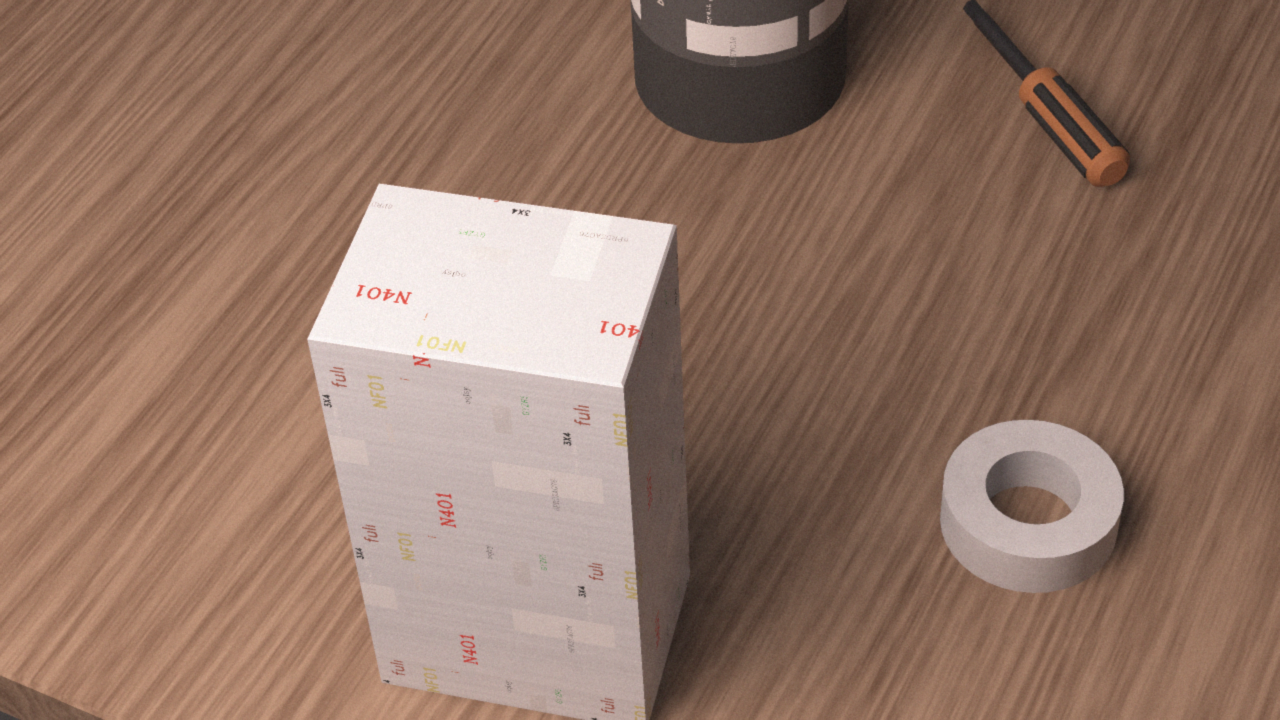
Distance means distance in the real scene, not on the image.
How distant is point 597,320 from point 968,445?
204 mm

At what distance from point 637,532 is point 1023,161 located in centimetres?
31.5

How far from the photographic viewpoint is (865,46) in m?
0.950

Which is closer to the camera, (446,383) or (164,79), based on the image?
(446,383)

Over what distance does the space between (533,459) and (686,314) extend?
224mm

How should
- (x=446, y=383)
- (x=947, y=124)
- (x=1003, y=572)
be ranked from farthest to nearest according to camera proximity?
1. (x=947, y=124)
2. (x=1003, y=572)
3. (x=446, y=383)

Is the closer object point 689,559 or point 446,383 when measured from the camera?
point 446,383

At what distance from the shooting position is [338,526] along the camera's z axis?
0.787 m

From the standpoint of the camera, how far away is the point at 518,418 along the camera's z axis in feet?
2.044

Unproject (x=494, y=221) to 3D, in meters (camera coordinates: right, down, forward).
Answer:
(-0.042, -0.040, 0.647)

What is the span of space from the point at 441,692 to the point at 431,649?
0.024 m

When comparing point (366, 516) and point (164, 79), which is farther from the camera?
point (164, 79)

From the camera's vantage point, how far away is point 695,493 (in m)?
0.790

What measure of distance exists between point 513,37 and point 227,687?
33.9 centimetres

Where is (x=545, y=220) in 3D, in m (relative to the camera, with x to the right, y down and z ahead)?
(-0.027, -0.040, 0.646)

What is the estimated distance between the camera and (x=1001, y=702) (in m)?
0.727

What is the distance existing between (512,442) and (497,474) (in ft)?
0.054

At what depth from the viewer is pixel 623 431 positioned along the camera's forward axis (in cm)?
61.6

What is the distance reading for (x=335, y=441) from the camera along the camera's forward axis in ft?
2.134

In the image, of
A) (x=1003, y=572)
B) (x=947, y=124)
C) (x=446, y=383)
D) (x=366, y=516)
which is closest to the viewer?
(x=446, y=383)

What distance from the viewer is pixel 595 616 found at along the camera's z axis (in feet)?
2.244

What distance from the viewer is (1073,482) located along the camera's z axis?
0.770 metres

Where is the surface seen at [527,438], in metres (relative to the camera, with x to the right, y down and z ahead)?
(-0.031, 0.022, 0.629)
